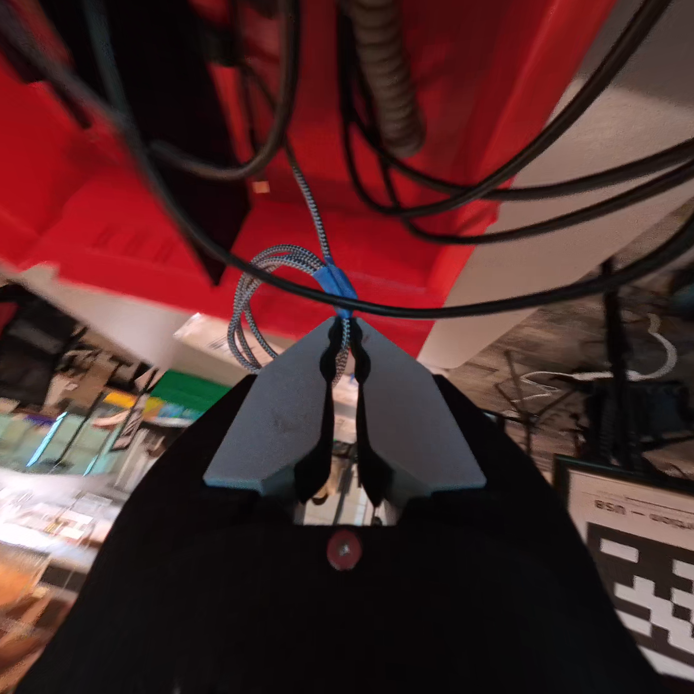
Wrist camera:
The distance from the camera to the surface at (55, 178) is 0.2 m.
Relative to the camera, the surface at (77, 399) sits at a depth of 4.6 m.
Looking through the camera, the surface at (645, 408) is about 1.5 m away.
